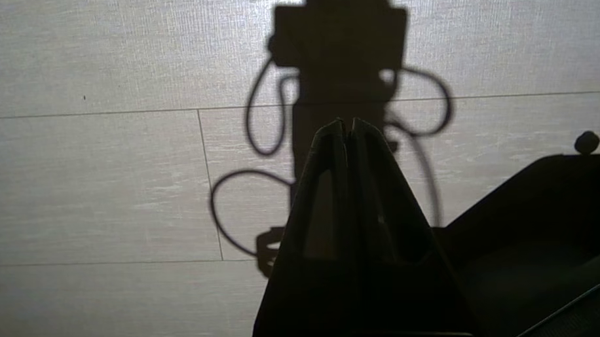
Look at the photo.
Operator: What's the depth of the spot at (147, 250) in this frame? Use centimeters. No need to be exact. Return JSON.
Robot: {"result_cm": 53}
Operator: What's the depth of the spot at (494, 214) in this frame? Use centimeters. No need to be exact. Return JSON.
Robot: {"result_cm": 49}
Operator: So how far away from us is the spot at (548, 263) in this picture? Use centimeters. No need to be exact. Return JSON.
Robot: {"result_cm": 51}
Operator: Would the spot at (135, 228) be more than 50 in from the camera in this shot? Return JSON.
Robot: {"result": false}
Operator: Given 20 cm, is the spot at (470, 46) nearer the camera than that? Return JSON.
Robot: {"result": false}
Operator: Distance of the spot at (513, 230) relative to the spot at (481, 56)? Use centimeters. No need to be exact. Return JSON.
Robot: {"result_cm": 21}
